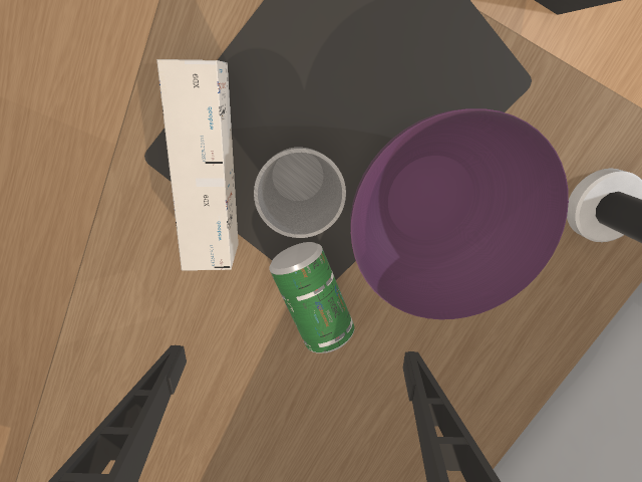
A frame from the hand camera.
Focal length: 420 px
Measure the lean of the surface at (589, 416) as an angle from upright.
0°.

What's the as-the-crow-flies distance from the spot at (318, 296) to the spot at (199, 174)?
183 mm.

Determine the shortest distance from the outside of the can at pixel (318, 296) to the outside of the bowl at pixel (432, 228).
45 mm.

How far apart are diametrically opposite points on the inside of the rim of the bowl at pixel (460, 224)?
218 mm.

